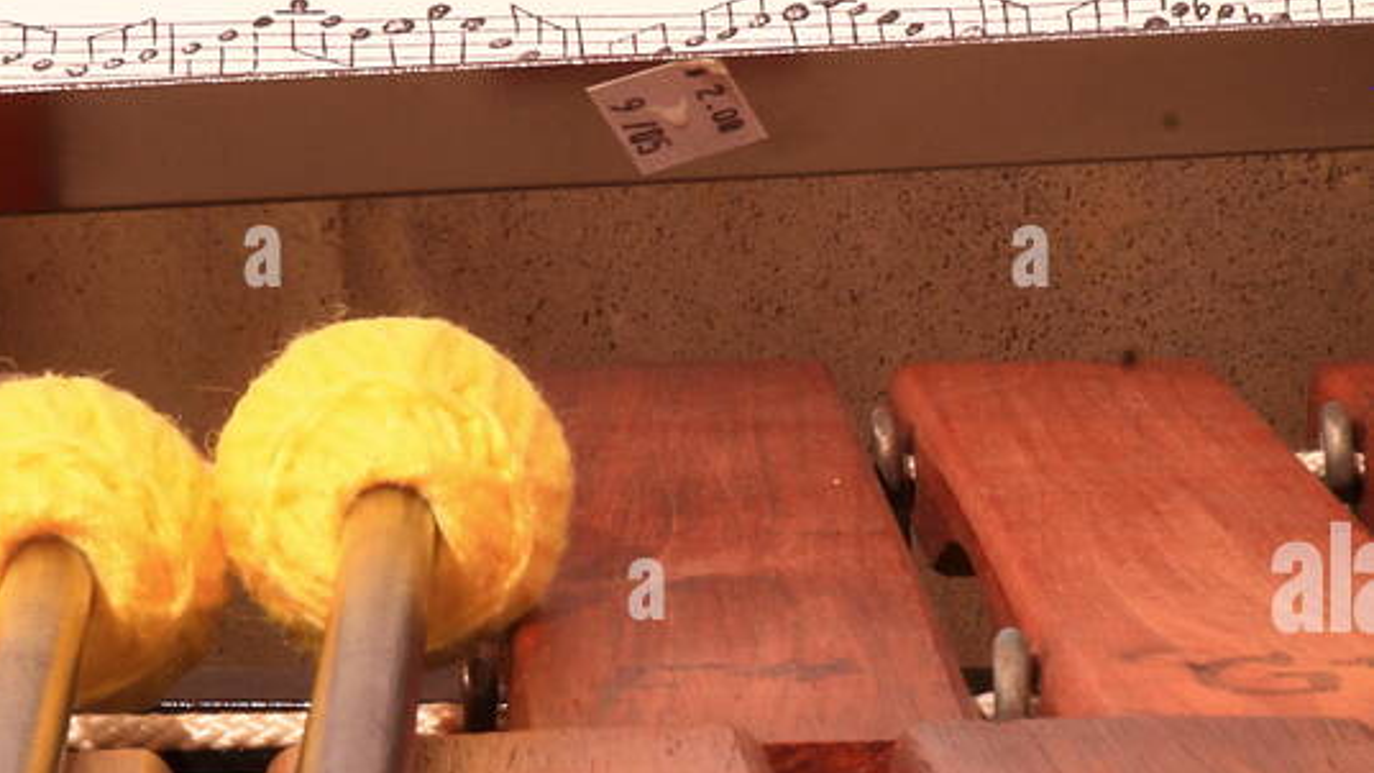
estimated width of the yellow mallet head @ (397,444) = 1.4 inches
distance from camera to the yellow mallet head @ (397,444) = 20.3 inches
